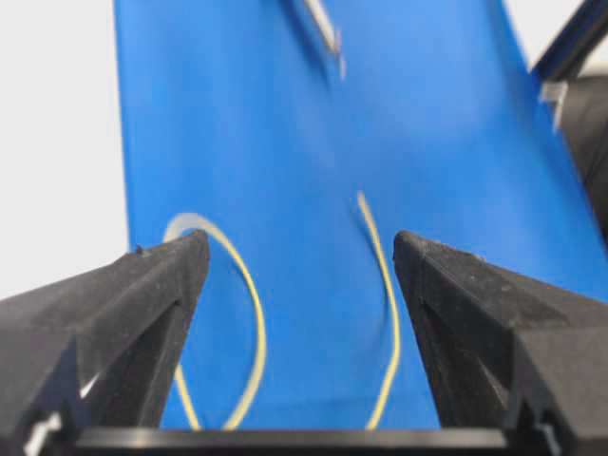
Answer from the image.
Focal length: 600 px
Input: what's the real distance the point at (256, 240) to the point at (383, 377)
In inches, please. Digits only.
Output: 4.4
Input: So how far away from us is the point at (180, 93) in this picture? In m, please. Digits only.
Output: 0.404
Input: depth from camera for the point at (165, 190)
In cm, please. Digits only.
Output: 37.5
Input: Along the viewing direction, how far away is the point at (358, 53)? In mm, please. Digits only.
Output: 449
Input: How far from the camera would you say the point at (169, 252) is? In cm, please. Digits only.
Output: 12.7
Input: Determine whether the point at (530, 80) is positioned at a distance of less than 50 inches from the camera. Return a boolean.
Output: True
